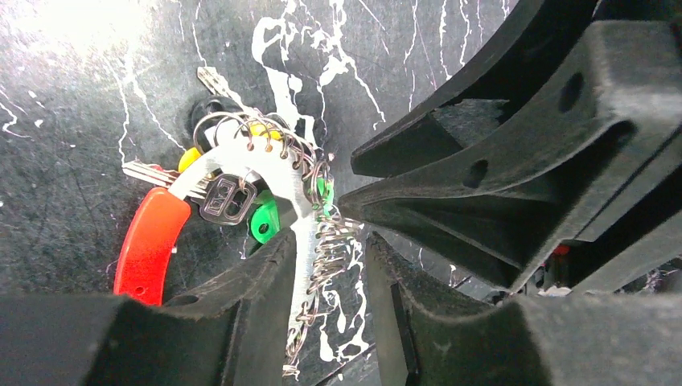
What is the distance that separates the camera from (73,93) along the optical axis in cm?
11.9

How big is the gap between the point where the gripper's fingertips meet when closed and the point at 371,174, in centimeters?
4.4

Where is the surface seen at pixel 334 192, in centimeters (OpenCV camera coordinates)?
(0.0, -0.2, 19.9)

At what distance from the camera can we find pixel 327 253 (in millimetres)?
204

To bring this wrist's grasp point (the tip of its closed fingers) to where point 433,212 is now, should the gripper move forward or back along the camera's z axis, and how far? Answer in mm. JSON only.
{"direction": "back", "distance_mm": 20}

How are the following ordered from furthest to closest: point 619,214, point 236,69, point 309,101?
point 309,101 → point 236,69 → point 619,214

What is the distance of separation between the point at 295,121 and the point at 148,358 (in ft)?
0.481

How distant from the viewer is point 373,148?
157 millimetres

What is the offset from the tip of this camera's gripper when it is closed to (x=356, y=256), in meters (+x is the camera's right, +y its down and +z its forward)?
(0.016, 0.021, 0.072)

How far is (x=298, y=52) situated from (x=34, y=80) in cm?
10.2

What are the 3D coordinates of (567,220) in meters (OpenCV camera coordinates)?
(0.056, 0.006, 0.084)

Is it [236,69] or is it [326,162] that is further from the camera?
[326,162]

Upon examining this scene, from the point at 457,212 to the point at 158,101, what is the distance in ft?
0.399

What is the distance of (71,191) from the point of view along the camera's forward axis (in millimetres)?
125

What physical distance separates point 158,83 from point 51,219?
0.063m

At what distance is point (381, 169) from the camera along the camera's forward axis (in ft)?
0.555

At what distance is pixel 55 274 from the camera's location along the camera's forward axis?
5.02 inches

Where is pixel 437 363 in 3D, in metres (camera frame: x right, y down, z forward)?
(0.016, 0.025, 0.052)

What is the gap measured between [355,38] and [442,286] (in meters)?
0.144

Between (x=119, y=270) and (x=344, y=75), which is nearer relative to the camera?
(x=119, y=270)

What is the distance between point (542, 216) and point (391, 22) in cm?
14.3

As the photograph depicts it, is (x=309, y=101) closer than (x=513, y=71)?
No

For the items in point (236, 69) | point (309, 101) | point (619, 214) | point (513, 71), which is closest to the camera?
point (619, 214)

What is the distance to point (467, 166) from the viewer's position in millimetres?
98

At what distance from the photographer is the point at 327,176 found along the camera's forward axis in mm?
191

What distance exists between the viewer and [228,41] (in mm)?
146

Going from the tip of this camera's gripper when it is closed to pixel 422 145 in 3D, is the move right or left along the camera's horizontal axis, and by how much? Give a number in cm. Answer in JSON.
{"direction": "right", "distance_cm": 4.0}
